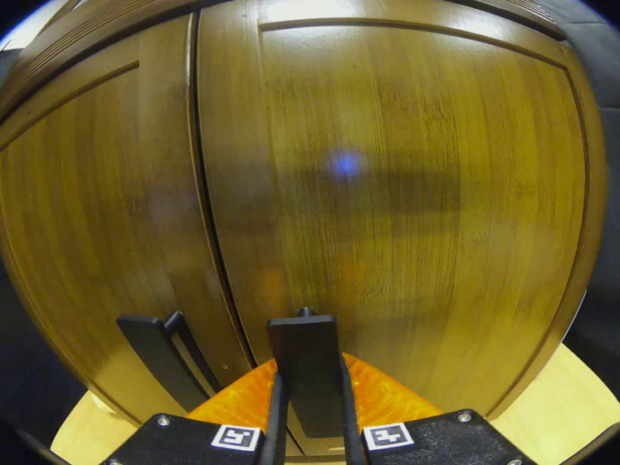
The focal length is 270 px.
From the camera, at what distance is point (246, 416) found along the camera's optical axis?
8.1cm

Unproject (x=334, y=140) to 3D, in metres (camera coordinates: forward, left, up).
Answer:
(0.113, -0.011, 0.047)

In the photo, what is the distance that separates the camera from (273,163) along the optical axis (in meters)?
0.117

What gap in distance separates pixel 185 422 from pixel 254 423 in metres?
0.027

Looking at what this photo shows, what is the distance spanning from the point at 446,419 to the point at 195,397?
171mm

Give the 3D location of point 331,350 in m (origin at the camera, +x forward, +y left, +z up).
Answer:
(0.117, -0.010, -0.065)

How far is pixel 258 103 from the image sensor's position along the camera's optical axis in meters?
0.106

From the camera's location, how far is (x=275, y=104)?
0.107m

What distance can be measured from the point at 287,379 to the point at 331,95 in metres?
0.160

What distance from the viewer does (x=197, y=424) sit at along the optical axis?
0.065m

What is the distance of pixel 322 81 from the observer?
0.103m

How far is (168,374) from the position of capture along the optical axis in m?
0.139

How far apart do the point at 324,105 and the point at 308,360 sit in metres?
0.139

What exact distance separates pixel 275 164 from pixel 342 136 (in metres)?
0.034

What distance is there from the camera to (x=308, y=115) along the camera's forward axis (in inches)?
4.29

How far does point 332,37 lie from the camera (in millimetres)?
94

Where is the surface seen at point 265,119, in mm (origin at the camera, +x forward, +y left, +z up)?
(110, 21, 58)
